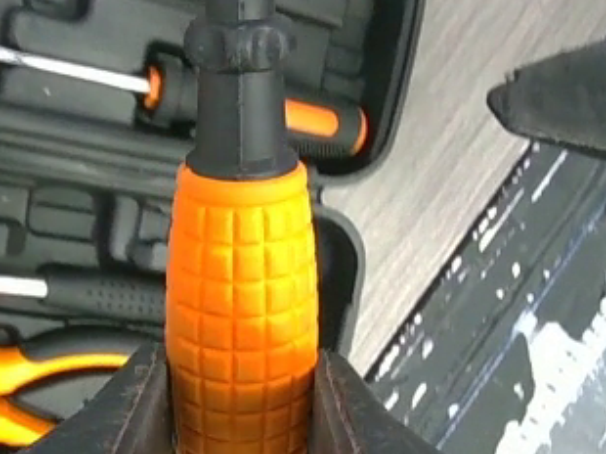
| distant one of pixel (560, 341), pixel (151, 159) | pixel (560, 341) |
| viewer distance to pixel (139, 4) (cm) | 29.4 |
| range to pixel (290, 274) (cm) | 12.1 |
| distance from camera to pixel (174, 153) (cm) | 30.3 |
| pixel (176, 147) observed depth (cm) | 30.4 |
